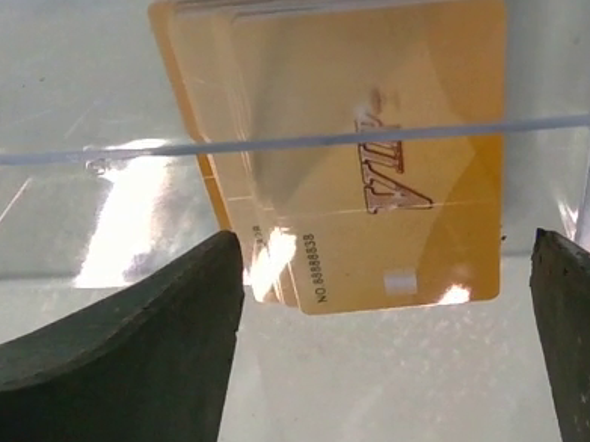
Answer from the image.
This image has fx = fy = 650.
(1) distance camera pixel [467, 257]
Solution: 157 millimetres.
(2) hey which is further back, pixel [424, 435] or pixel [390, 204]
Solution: Pixel [424, 435].
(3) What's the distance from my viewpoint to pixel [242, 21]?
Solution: 126 millimetres.
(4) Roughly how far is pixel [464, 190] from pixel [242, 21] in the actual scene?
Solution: 61 millimetres.
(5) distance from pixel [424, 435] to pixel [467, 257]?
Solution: 120 millimetres.
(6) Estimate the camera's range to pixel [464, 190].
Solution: 144 millimetres.
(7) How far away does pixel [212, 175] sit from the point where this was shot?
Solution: 153 millimetres.
